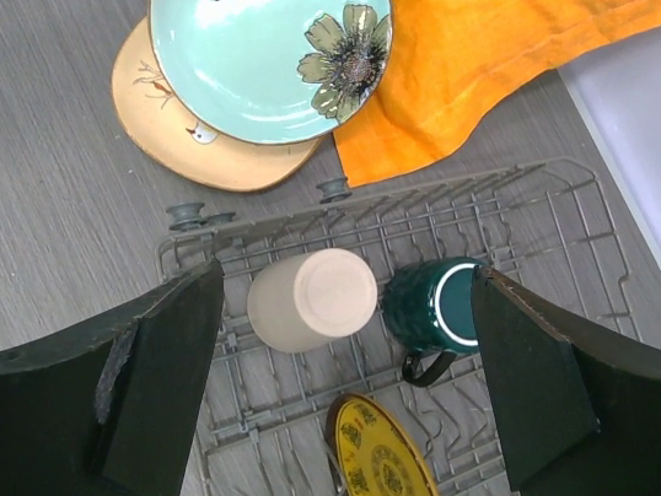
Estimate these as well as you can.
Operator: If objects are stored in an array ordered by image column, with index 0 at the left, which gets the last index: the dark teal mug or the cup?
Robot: the dark teal mug
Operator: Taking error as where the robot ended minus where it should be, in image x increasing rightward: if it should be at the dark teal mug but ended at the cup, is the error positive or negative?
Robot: negative
